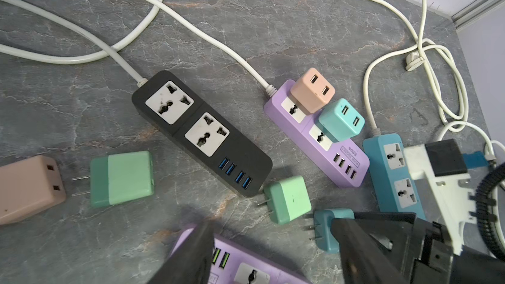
Q1. If paper is unrolled rightward across the image from beyond both, which of the black strip at pixel (x=201, y=132) or the seated pink plug at pixel (x=312, y=90) vanishes under it first?
A1. the black strip

Q2. Would a left-to-right scan of this photo reach the black strip at pixel (x=201, y=132) before the seated pink plug at pixel (x=312, y=90)?
A2. yes

